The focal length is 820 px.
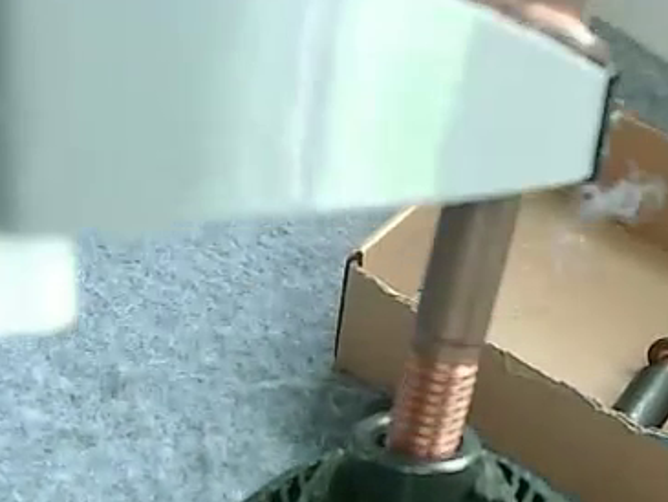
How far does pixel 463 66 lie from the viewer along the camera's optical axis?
0.07 meters

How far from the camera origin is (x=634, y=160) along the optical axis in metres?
0.34

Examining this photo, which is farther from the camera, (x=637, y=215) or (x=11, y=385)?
(x=637, y=215)

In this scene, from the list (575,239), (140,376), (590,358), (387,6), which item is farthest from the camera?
(575,239)

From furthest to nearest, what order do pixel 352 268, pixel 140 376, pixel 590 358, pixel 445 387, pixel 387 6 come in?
pixel 590 358 → pixel 140 376 → pixel 352 268 → pixel 445 387 → pixel 387 6

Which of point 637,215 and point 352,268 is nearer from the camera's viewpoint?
point 352,268

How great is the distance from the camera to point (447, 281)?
9.7 cm

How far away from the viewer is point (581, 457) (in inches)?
9.27

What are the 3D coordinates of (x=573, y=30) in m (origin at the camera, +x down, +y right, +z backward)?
(-0.025, 0.028, -0.094)

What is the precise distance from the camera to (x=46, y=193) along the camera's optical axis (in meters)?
0.05

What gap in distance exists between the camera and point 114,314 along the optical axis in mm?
296

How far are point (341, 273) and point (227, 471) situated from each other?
0.10 m

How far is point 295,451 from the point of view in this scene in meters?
0.26

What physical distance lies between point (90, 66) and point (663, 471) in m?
0.21

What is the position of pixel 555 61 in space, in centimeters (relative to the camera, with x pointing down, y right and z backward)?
(-1.9, 2.3, -8.4)

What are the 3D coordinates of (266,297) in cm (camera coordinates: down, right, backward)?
(1.7, -2.5, -31.0)

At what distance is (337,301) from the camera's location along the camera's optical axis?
312 millimetres

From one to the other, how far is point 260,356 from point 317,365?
2.0 centimetres

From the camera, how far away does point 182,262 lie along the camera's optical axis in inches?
12.55

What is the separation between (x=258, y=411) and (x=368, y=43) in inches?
8.62

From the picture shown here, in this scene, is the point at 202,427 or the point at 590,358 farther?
the point at 590,358
